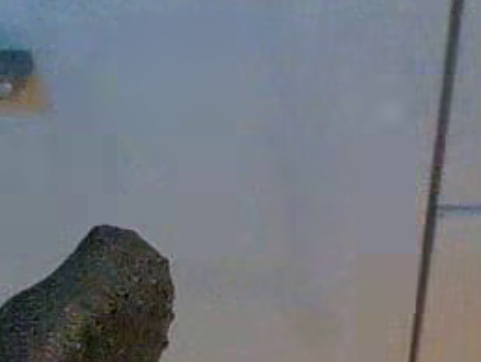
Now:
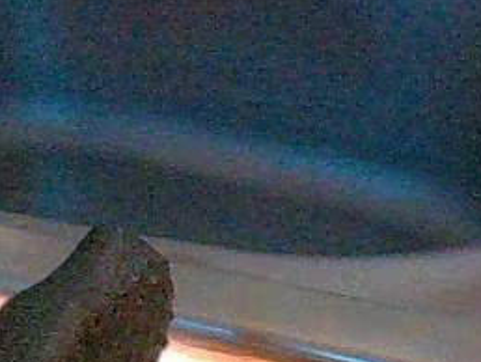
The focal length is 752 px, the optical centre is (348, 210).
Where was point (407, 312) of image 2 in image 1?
out of view
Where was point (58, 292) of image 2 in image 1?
on the gripper
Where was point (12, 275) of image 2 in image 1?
out of view
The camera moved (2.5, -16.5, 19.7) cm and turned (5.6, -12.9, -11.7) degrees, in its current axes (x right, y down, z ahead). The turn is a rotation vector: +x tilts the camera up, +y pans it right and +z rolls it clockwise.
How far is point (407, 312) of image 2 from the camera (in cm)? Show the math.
Match in image 1: out of view, so can't triangulate
Depth by eye ≈ 15.2 cm
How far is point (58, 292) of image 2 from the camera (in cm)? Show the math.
Match in image 1: it moves with the camera, so can't triangulate
Depth by eye ≈ 7.9 cm
